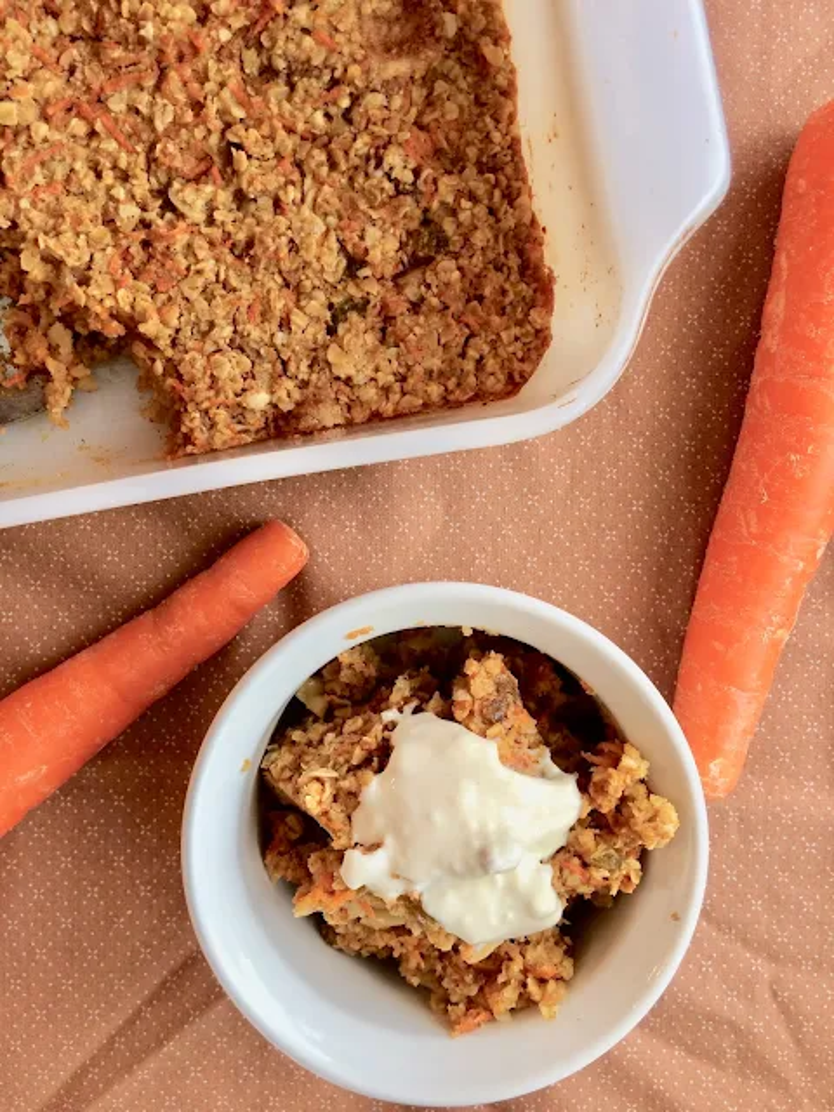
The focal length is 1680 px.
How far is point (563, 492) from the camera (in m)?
0.396
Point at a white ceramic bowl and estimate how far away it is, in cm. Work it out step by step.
Position in the image: (360, 991)
Endpoints: (188, 902), (704, 850)
Apparent size = √((704 − 188)² + (902 − 850)²) = 519 px
Physical size ≈ 10.5 cm
Distance from the camera = focal length × physical size ÷ apparent size = 1680 × 10.5 ÷ 519 = 34.0 cm
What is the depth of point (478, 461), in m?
0.392
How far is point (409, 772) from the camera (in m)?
0.336
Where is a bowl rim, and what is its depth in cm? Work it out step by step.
Position in the image: (358, 638)
Endpoints: (285, 638), (624, 1034)
Apparent size = √((624 − 285)² + (1034 − 638)²) = 521 px
Physical size ≈ 10.4 cm
Distance from the camera = focal length × physical size ÷ apparent size = 1680 × 10.4 ÷ 521 = 33.5 cm
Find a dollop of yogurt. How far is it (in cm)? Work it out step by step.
Position in the image: (463, 833)
Endpoints: (379, 774), (562, 904)
Apparent size = √((562 − 379)² + (904 − 774)²) = 224 px
Physical size ≈ 4.5 cm
Distance from the camera = focal length × physical size ÷ apparent size = 1680 × 4.5 ÷ 224 = 33.8 cm
